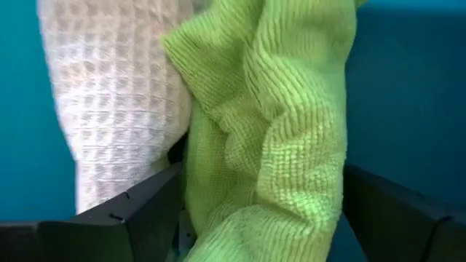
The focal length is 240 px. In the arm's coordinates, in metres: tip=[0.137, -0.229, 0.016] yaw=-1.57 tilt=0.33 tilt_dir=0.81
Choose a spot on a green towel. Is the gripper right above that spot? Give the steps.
Green towel: at (277, 131)
Where the gripper would land: (266, 158)
Offset right in the picture ≈ 0.011 m
Offset up in the picture ≈ 0.023 m
Picture right, in the arm's axes = (cos(yaw), sin(yaw)) = (cos(-1.57), sin(-1.57)) = (0.001, -1.000)
Picture up, in the arm's axes = (-sin(yaw), cos(yaw)) = (1.000, 0.001)
Move = offset right × picture right + offset up × picture up = 0.011 × (0.001, -1.000) + 0.023 × (1.000, 0.001) = (0.023, -0.011) m
New position = tip + move = (0.137, -0.229) + (0.023, -0.011) = (0.160, -0.240) m
Length of the move = √(0.023² + (-0.011)²) = 0.025 m
Lined up (within 0.02 m)? 0.025 ≥ 0.02, so no
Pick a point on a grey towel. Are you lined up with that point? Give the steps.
Grey towel: at (116, 94)
Where the gripper would land: (266, 158)
Offset right in the picture ≈ -0.064 m
Offset up in the picture ≈ 0.037 m
Picture right, in the arm's axes = (cos(yaw), sin(yaw)) = (cos(-1.57), sin(-1.57)) = (0.001, -1.000)
Picture up, in the arm's axes = (-sin(yaw), cos(yaw)) = (1.000, 0.001)
Move = offset right × picture right + offset up × picture up = -0.064 × (0.001, -1.000) + 0.037 × (1.000, 0.001) = (0.037, 0.064) m
New position = tip + move = (0.137, -0.229) + (0.037, 0.064) = (0.174, -0.165) m
Length of the move = √(0.037² + 0.064²) = 0.074 m
Lined up (within 0.02 m)? 0.074 ≥ 0.02, so no
